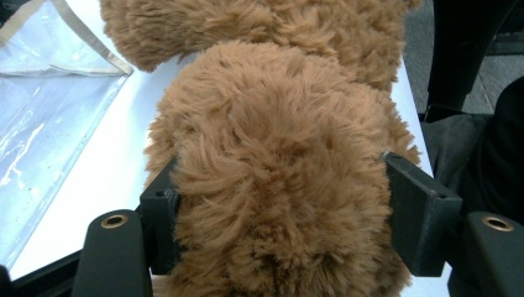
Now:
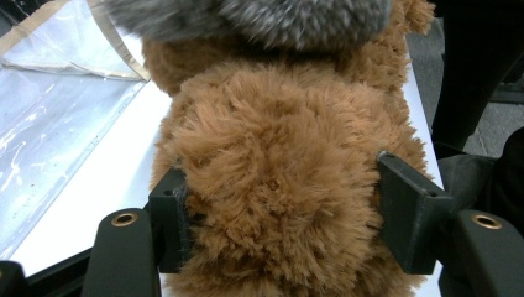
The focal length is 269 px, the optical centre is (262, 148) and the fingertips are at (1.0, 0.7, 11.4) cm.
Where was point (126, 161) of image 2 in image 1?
[117, 157]
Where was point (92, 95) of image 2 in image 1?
[77, 94]
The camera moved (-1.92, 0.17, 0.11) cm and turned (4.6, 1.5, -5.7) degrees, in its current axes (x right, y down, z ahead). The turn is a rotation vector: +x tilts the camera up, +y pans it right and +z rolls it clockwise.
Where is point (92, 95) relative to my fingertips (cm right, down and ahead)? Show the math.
In image 1: (77, 94)
Lens distortion: small
Corrected for the turn = (77, 94) rotated by (-4.6, -1.5, 5.7) degrees = (75, 97)
Disparity in x = 75 − 92 = -17 px
Pixels from centre = 75 − 262 = -187 px
Depth = (focal length × move right − pixels from centre × move ahead) ÷ disparity = (269 × (-1.92) − (-187) × 0.11) ÷ (-17) = (-516.48 − (-20.57)) ÷ (-17) = -495.91 ÷ (-17) = 29.2 cm
Right of the camera ≈ -18.7 cm
Down from the camera ≈ -5.8 cm
Offset = (right, down, depth) − fingertips = (-18.7, -5.8, 29.2) − (1.0, 0.7, 11.4) = (-19.7, -6.5, 17.8) cm
Between the fingers? no
